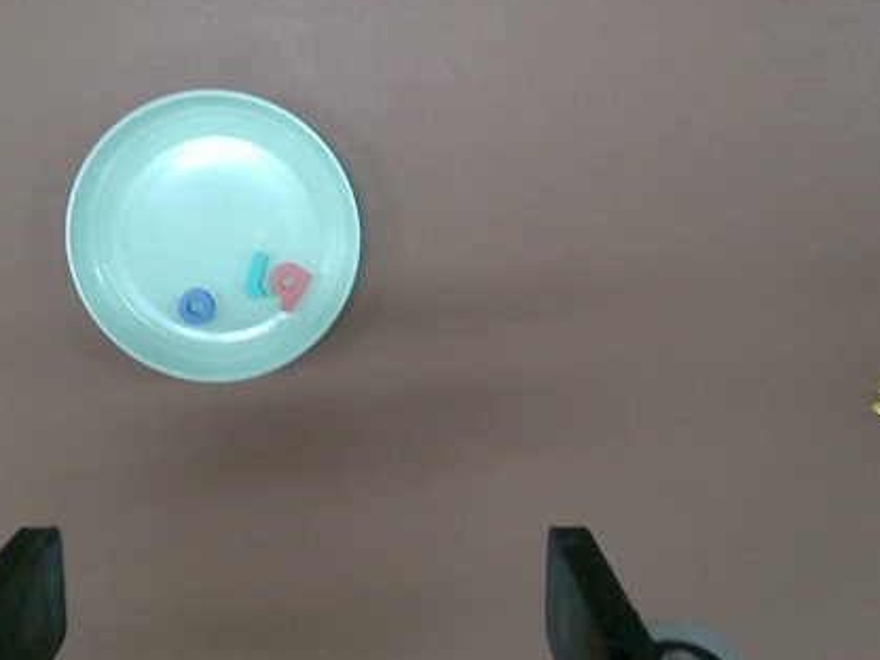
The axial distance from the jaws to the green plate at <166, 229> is 41.1 cm.
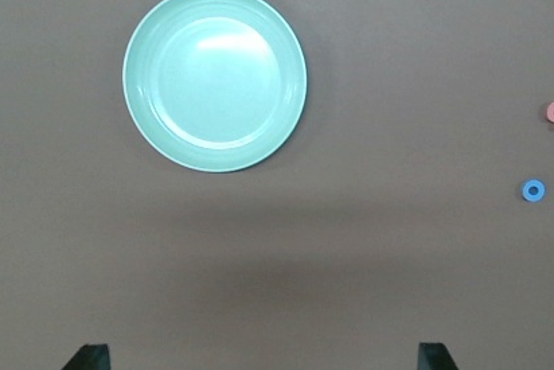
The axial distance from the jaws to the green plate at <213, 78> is 42.4 cm.
